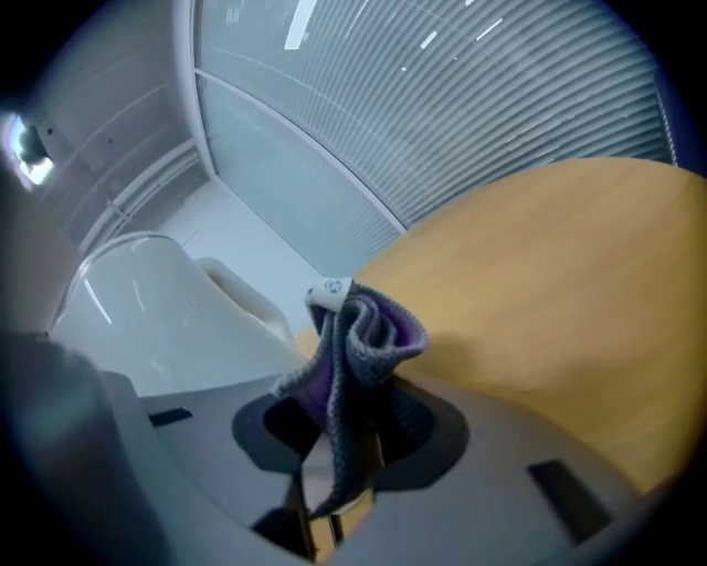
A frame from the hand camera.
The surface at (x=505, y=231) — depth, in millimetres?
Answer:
174 mm
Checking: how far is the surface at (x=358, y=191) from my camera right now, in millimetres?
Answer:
618 mm
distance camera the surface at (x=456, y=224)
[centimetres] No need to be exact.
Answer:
31 cm
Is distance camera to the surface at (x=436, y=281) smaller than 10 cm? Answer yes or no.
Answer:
no
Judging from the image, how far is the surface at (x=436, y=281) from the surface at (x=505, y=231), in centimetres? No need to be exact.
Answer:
12 cm
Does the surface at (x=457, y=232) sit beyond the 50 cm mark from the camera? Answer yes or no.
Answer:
no
